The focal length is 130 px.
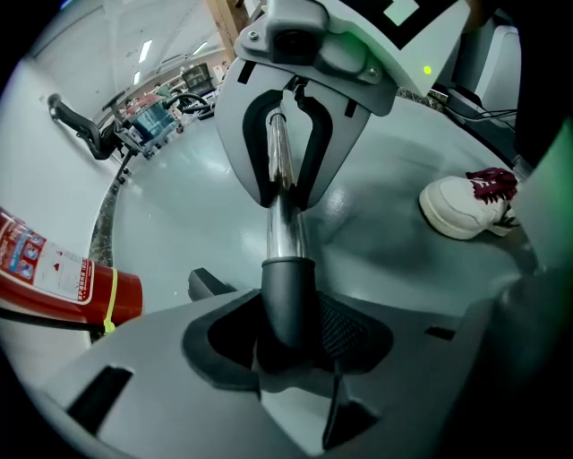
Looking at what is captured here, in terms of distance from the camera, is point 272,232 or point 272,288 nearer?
point 272,288

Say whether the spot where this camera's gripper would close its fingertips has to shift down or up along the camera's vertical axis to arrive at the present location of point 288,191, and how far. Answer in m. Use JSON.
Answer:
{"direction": "up", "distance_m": 0.087}

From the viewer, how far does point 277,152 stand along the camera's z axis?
157 millimetres

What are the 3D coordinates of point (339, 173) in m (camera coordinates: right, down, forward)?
(0.099, -0.098, 0.231)

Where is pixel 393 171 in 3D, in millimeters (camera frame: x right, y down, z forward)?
(208, -106, 210)

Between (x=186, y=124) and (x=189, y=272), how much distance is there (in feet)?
4.968

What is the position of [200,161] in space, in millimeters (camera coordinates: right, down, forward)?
(-289, -217, 382)

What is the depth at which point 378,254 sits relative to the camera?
0.508ft

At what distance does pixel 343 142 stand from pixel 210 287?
0.582ft

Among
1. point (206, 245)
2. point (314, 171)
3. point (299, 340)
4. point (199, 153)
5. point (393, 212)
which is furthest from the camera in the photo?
point (199, 153)

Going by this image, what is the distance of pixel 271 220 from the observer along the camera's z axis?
11.5cm

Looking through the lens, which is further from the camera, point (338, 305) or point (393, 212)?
point (393, 212)

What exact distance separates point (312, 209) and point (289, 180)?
84mm

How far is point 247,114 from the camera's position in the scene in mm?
70

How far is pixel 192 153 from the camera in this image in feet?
1.456

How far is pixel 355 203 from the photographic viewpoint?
196 millimetres

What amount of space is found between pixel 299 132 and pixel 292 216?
1.077 feet

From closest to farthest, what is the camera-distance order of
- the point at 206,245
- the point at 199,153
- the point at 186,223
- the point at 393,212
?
the point at 393,212 → the point at 206,245 → the point at 186,223 → the point at 199,153

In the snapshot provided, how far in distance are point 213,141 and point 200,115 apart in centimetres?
75.0

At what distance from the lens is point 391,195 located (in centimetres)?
18.9

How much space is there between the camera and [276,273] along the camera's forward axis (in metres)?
0.092

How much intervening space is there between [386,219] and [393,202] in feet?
0.128

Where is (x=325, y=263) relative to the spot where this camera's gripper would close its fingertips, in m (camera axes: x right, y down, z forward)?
(0.042, -0.006, 0.055)

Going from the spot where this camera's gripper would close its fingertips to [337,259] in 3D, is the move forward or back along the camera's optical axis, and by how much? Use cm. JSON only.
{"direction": "forward", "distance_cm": 5.4}

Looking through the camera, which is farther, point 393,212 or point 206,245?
point 206,245

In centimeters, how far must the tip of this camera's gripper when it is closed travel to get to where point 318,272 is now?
6.0

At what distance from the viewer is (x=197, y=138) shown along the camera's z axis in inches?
21.26
